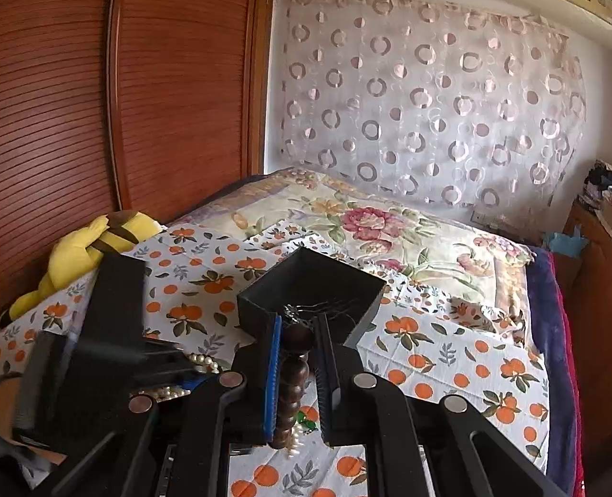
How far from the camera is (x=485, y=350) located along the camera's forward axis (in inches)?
12.79

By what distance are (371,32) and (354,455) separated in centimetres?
228.0

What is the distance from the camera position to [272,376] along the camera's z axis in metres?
0.083

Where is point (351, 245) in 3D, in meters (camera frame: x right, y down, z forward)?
(0.169, -0.011, 1.079)

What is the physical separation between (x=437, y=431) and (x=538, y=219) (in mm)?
2285

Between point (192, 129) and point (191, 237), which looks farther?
point (192, 129)

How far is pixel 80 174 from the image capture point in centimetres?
72.0

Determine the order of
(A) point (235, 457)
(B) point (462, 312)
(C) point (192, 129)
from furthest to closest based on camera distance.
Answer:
1. (C) point (192, 129)
2. (B) point (462, 312)
3. (A) point (235, 457)

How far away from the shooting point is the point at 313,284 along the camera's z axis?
0.401 meters

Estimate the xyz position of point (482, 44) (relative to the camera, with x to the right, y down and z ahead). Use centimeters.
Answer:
(118.4, -135.1, 133.0)

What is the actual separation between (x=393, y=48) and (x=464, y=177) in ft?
3.416

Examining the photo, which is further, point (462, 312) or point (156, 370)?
point (462, 312)

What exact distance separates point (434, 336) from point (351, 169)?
201.8 centimetres

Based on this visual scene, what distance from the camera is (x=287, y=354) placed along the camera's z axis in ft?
0.375

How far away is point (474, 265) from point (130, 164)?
1.321m

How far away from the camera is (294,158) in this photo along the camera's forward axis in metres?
2.394

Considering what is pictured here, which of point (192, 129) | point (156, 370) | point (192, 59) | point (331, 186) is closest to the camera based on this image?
point (156, 370)

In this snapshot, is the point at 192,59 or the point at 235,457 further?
the point at 192,59

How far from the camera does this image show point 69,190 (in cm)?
70.1

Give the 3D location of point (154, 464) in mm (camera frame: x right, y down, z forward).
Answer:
(-37, 54, 51)

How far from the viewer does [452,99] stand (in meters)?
1.630

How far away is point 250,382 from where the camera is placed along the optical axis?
0.263ft

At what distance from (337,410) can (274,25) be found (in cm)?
262.5
